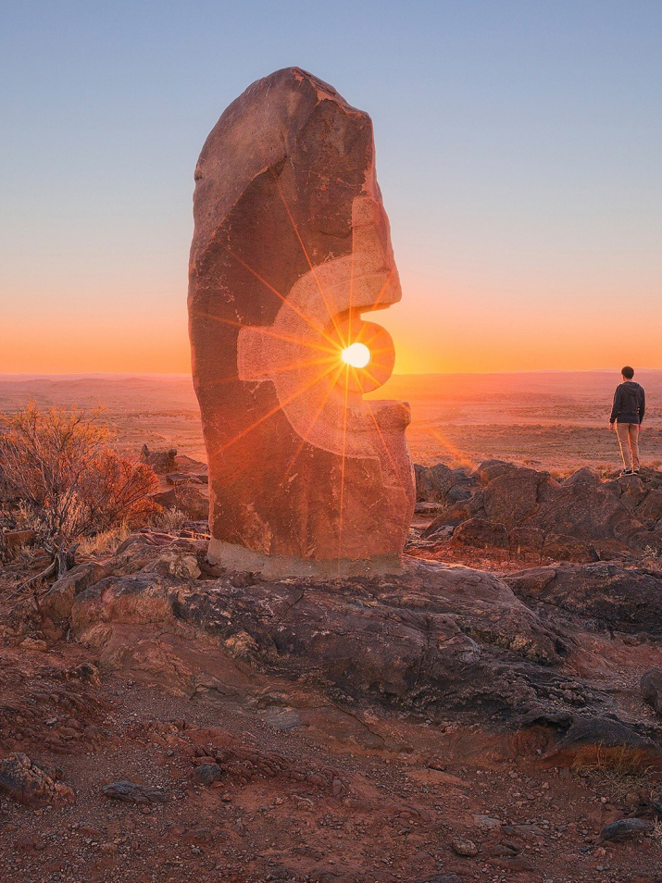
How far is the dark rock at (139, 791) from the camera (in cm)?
380.3
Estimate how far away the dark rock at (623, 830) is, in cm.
369.7
